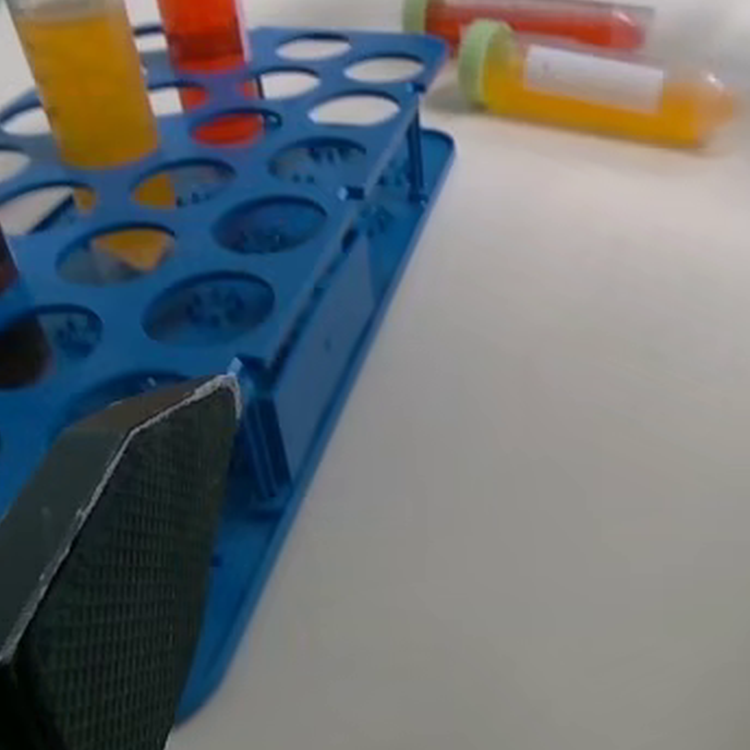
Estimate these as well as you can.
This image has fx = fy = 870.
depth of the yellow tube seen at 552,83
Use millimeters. It's about 348 mm away.
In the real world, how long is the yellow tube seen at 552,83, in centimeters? About 10.9 cm, I think.
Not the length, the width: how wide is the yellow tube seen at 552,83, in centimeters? About 3.0 cm.
